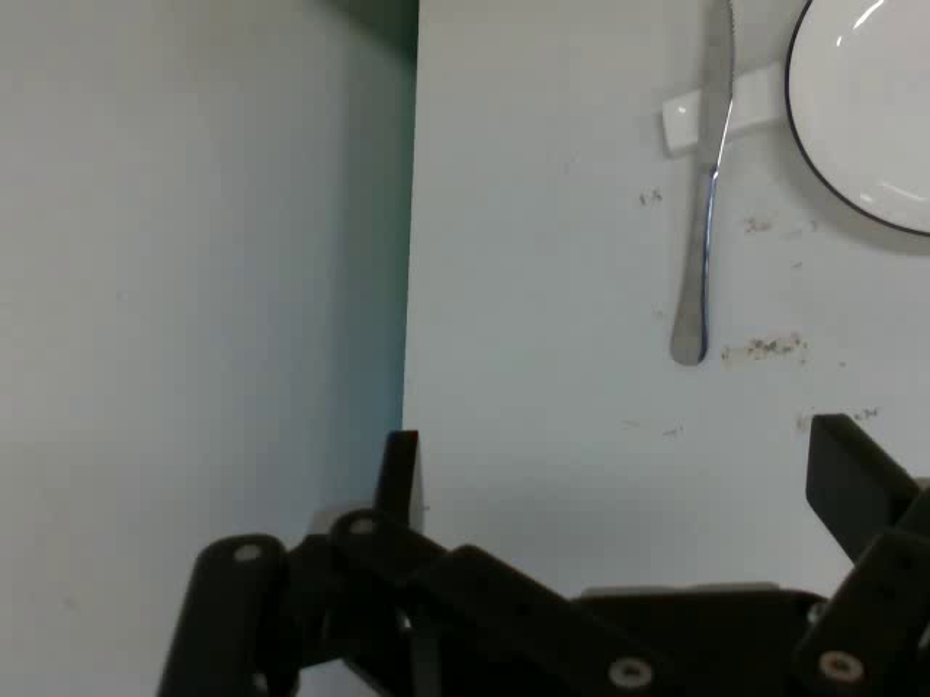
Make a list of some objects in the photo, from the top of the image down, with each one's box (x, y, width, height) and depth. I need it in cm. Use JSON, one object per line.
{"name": "white plate", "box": [786, 0, 144, 234], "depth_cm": 48.0}
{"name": "silver table knife", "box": [671, 0, 64, 366], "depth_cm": 52.0}

